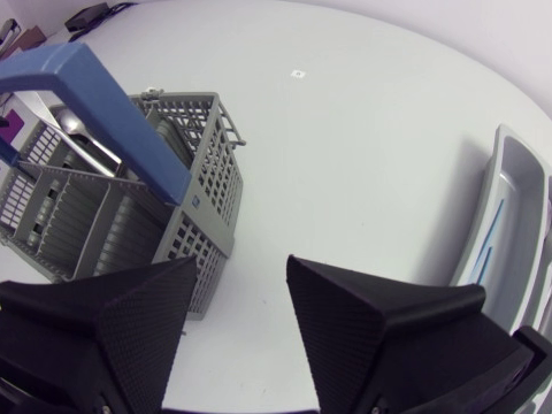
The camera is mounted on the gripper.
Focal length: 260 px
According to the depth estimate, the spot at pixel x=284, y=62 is 34.7 cm from the camera.
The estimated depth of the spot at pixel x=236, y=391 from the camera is 18.2 cm.
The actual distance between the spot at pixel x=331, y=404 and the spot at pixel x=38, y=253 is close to 20.8 cm.
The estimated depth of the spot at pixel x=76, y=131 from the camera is 18.3 cm.
